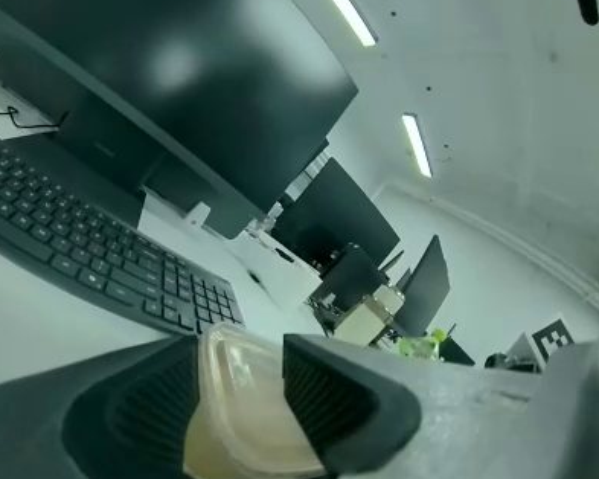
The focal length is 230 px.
Question: If I'm looking through this camera, how far away is the spot at pixel x=215, y=41?
Answer: 22.7 centimeters

Question: If I'm looking through this camera, how far away is the spot at pixel x=369, y=109?
Answer: 312.0 centimeters

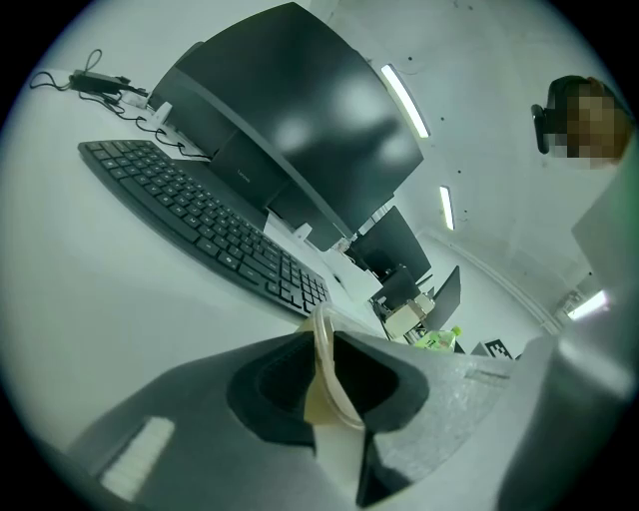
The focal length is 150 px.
Question: If I'm looking through this camera, how far away is the spot at pixel x=434, y=150?
Answer: 189.3 centimeters

Question: If I'm looking through this camera, how far away is the spot at pixel x=368, y=306?
Answer: 56.1 centimeters

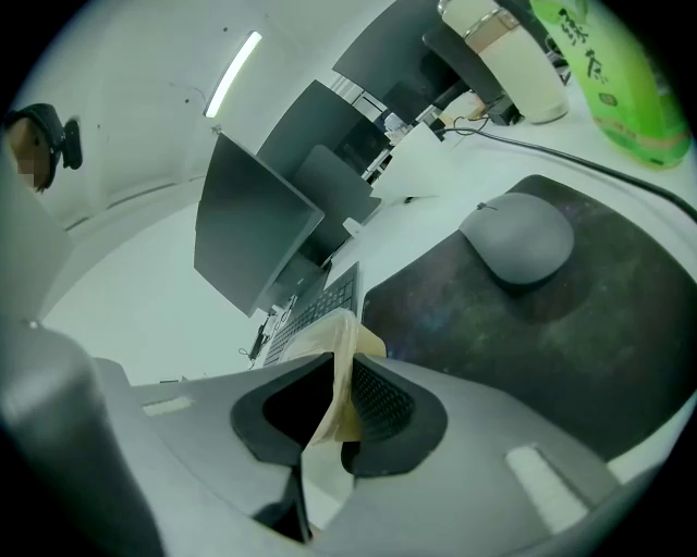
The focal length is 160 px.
Question: If I'm looking through this camera, how far away is the spot at pixel x=315, y=287?
Answer: 47.9 centimeters

Question: If I'm looking through this camera, how far away is the spot at pixel x=499, y=254?
Answer: 7.7 centimeters

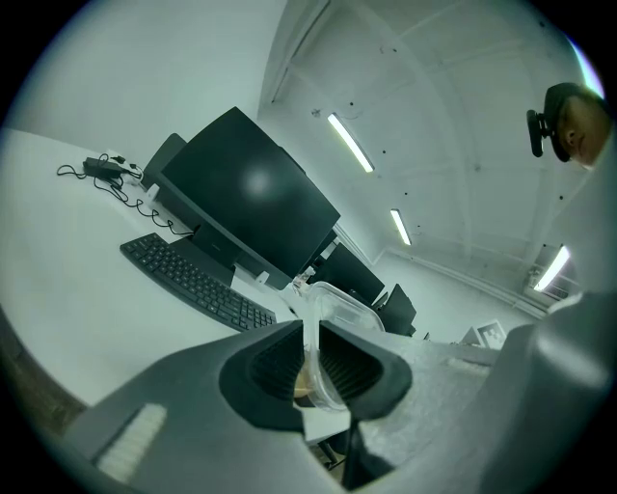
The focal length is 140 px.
Question: If I'm looking through this camera, how far away is the spot at pixel x=274, y=266?
Answer: 45.6 centimeters

Question: If I'm looking through this camera, how far away is the spot at pixel x=182, y=321?
Answer: 18.7 centimeters

